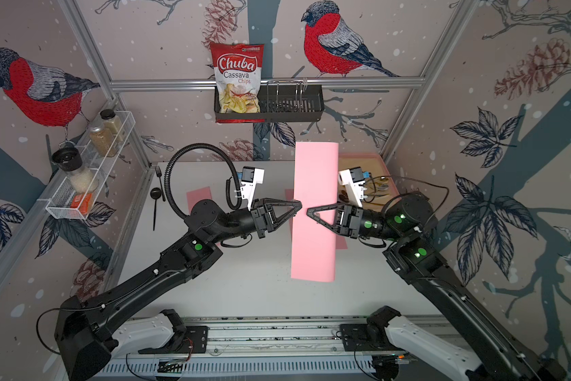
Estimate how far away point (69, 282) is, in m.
0.773
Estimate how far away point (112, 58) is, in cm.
89.1
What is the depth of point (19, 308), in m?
0.599
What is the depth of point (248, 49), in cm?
83.7
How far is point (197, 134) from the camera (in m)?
1.171
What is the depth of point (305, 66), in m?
0.945
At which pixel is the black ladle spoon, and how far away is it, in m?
(156, 193), 1.102 m
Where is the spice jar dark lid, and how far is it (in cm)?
(112, 122), 81.6 cm
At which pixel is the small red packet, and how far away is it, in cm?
(85, 200), 68.0 cm
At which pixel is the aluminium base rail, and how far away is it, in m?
(228, 335), 0.765 m
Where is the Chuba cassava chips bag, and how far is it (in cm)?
(237, 68), 83.1 cm
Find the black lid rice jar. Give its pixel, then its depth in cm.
(69, 160), 64.8 cm
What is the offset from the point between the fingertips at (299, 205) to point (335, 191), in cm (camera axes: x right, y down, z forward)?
7.4, -3.2, -0.5
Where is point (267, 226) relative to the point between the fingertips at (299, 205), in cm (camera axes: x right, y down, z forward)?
-7.1, 4.2, -1.4
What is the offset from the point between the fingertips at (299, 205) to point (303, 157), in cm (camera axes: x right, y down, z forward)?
0.7, -10.4, 0.2
